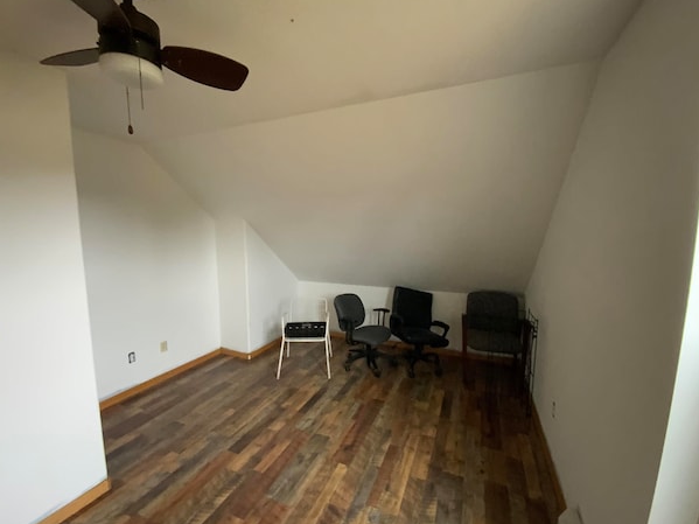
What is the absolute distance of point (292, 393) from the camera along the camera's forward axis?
285 cm

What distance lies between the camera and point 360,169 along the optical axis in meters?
2.33

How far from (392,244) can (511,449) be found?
1.97m

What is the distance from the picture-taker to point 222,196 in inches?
122

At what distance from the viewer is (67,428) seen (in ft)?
5.29

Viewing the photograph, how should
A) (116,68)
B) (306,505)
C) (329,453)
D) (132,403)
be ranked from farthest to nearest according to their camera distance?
(132,403), (329,453), (306,505), (116,68)

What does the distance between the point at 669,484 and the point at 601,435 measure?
42 cm

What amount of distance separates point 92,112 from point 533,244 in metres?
3.60

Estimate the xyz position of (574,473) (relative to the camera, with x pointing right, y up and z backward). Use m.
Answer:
(1.17, -1.10, -1.55)

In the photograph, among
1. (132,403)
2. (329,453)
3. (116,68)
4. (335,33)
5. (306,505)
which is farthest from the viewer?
(132,403)

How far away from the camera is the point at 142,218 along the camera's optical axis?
2.81 meters

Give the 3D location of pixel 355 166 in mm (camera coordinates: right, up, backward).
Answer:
(43, 735, -2309)

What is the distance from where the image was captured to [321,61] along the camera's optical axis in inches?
56.6

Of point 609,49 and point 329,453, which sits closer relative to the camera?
point 609,49

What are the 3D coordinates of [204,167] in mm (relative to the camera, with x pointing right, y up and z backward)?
(-1346, 874, -2760)

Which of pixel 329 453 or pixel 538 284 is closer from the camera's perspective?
pixel 329 453

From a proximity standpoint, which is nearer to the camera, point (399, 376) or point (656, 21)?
point (656, 21)

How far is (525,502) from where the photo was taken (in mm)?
1724

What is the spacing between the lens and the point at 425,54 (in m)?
1.39

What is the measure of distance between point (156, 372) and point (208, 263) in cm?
127

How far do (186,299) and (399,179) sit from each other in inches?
103

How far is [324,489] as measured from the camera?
1785mm

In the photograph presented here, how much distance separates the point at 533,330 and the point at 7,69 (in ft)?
12.4
